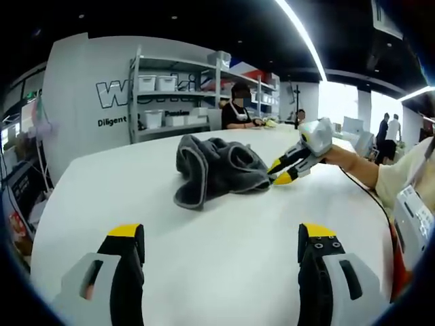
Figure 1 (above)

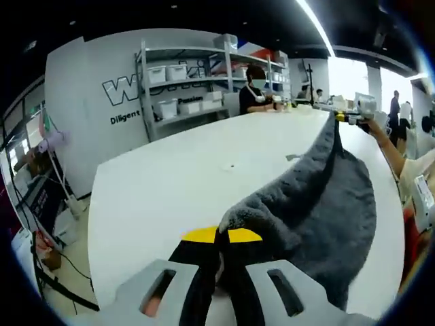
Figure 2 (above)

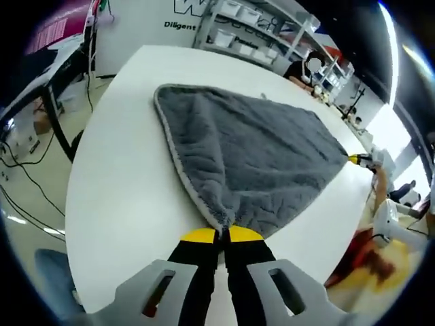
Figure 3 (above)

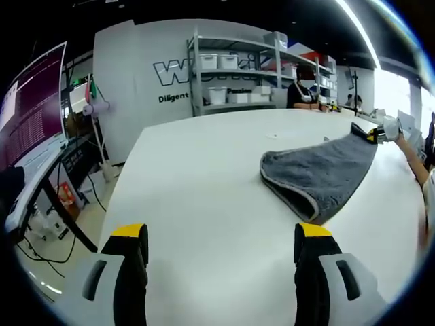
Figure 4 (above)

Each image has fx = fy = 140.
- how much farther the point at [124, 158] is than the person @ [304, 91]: 80.5 cm
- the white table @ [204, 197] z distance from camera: 22.1 cm
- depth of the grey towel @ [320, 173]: 21.8 cm
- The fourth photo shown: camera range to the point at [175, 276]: 10.7 cm
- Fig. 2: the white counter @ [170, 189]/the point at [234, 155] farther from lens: the point at [234, 155]
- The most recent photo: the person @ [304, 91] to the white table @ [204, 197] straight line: 176.2 cm
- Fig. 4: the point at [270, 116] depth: 78.0 cm
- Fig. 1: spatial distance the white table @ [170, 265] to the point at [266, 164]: 42.0 cm
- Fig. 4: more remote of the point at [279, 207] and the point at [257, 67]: the point at [257, 67]
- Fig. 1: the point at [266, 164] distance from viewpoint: 47.5 cm
